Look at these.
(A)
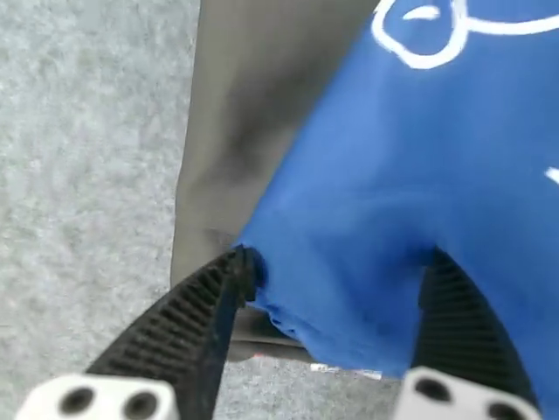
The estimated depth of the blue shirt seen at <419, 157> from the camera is 5 inches.
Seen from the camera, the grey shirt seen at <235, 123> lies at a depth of 6 inches.
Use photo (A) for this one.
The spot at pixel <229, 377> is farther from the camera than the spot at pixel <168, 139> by 2 inches.
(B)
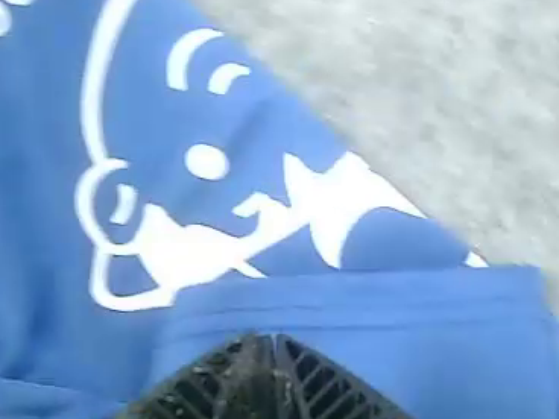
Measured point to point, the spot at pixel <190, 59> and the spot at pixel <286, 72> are 1 inch apart.
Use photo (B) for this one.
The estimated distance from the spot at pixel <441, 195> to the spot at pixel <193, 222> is 3 inches.
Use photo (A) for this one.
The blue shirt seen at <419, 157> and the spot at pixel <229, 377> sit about 6 inches from each other.
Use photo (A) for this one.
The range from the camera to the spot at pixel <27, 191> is 7 inches.
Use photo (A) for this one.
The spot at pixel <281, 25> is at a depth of 5 inches.
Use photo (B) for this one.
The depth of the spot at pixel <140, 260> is 8 inches.
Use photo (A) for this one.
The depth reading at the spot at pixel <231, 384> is 8 inches.
